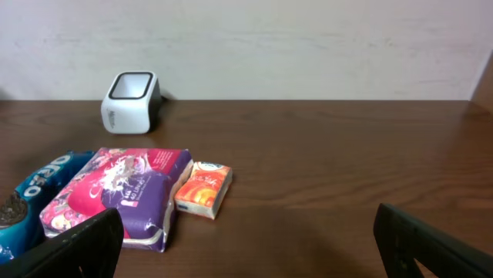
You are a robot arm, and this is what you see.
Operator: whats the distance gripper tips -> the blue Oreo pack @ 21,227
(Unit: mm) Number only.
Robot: 281
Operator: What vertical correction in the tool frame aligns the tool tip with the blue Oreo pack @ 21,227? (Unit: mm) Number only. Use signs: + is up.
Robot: -116
